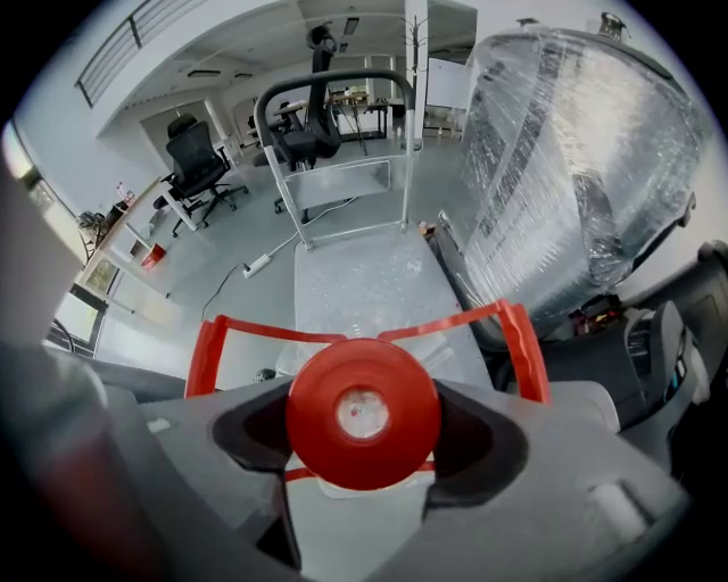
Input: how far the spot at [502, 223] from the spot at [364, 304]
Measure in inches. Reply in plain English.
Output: It's about 20 inches.
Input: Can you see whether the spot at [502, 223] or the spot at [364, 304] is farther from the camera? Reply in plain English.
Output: The spot at [364, 304], I'd say.
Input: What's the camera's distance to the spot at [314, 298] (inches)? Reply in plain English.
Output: About 25 inches from the camera.
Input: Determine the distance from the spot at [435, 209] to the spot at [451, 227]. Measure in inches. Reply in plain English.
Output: About 26 inches, straight-line.
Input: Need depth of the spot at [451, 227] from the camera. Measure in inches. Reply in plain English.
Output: Somewhere near 25 inches.
